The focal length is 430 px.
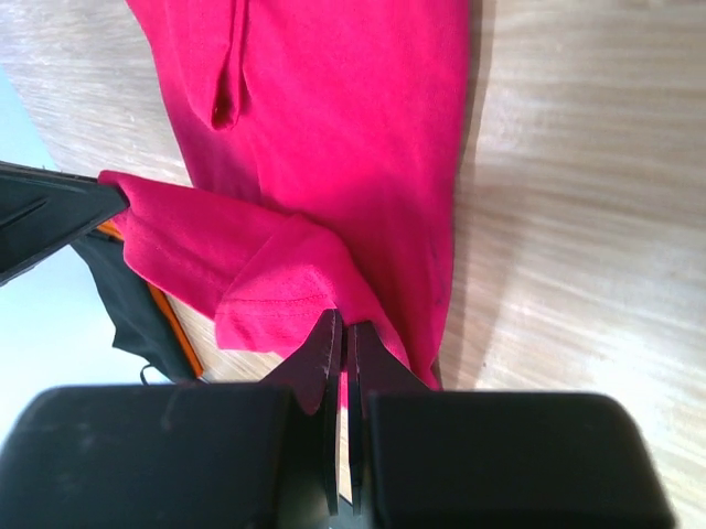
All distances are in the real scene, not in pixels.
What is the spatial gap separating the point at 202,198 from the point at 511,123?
16.0 cm

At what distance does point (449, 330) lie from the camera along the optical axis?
0.202 metres

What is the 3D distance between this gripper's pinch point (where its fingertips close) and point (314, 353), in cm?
5.2

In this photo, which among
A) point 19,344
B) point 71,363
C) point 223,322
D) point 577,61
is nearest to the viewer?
point 577,61

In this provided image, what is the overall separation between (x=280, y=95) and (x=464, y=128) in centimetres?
8.3

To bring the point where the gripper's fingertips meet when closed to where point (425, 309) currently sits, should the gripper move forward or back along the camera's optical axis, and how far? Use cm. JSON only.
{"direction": "forward", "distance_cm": 4.0}

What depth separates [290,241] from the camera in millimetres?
194

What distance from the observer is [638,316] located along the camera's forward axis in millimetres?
137

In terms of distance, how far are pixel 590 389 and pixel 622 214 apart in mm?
75

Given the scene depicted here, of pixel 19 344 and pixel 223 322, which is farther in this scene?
pixel 19 344

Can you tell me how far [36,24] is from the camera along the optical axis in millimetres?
360

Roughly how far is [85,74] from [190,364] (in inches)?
14.37

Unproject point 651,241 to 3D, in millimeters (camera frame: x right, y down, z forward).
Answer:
(85, -6, 123)

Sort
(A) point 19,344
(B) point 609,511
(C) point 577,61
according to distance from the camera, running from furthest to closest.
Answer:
(A) point 19,344 > (C) point 577,61 > (B) point 609,511

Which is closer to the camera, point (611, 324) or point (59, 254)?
point (611, 324)

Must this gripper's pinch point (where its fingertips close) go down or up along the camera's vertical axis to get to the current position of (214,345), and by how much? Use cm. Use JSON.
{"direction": "down", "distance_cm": 7.4}

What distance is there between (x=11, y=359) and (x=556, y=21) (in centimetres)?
85.2

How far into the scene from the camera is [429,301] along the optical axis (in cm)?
18.7

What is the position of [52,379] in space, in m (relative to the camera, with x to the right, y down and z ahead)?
(-0.522, 0.200, 0.738)

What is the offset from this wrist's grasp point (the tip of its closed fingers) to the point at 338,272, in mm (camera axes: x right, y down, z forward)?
(-3, -15, 15)

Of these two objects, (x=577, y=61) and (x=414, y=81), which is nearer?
(x=577, y=61)

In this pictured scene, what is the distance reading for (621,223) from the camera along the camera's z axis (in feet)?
0.413

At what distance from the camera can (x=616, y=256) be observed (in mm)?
132

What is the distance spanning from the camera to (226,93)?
0.657 feet

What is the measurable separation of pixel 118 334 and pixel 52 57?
406 millimetres

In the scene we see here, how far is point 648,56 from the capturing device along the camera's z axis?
10.2cm

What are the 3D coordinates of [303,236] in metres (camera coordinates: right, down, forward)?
(-0.023, -0.013, 0.196)
